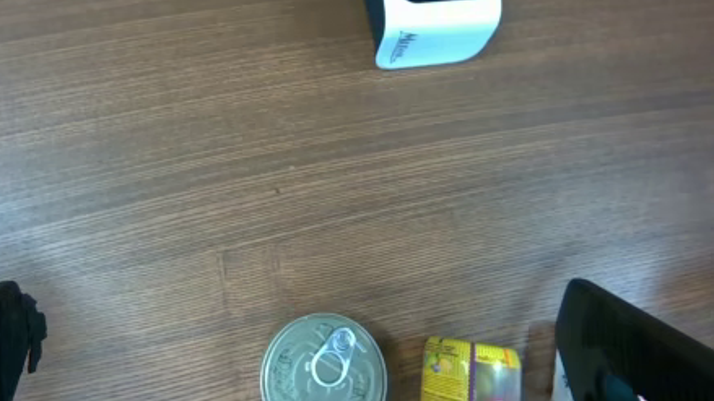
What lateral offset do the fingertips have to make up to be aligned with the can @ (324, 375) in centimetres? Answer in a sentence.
The off-center distance of the can @ (324, 375) from the gripper centerline is 1.8cm to the right.
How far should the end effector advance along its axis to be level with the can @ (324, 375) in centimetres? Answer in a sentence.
Only counting the approach direction, the can @ (324, 375) is forward of the fingertip plane by 14.3cm.
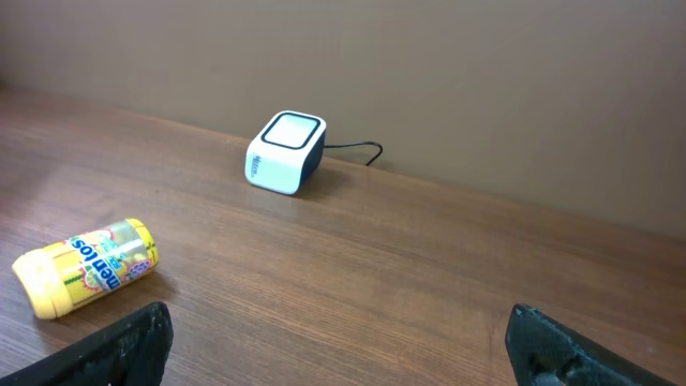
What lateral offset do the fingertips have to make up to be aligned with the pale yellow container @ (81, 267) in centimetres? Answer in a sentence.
The off-center distance of the pale yellow container from the gripper centerline is 20.8cm to the left.
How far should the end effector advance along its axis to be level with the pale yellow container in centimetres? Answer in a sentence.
Only counting the approach direction, the pale yellow container is forward of the fingertip plane by 15.3cm.
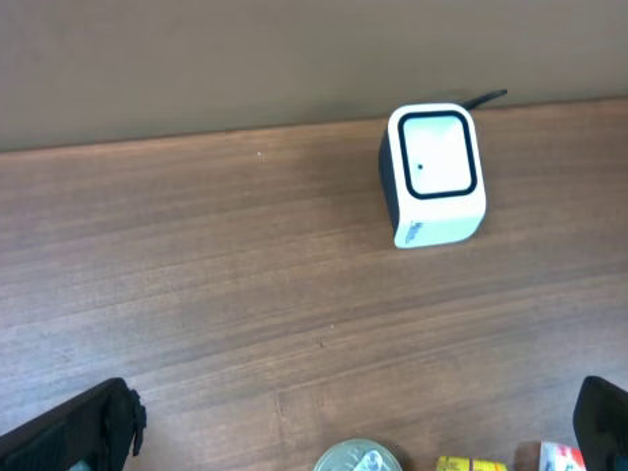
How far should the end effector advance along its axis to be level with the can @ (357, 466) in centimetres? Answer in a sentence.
Only counting the approach direction, the can @ (357, 466) is forward of the fingertip plane by 15.9cm.
